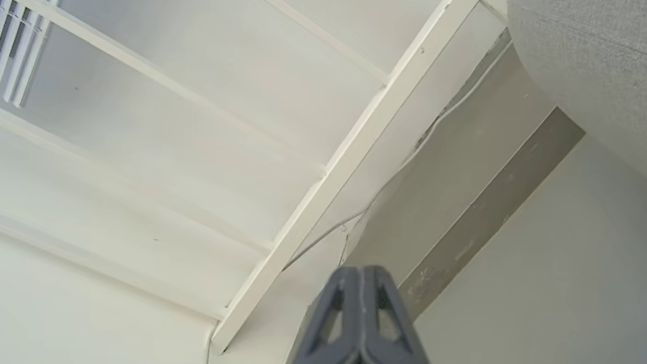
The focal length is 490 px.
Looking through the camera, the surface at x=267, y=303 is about 110.5 cm away.
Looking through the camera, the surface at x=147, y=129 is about 107.6 cm away.
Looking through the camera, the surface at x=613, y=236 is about 59.6 cm away.
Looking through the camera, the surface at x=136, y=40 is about 100.0 cm away.
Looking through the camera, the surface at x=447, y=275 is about 82.8 cm away.
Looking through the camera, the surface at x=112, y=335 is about 94.4 cm away.
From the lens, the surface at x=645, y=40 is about 28.3 cm away.
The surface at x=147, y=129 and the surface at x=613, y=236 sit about 90.2 cm from each other.
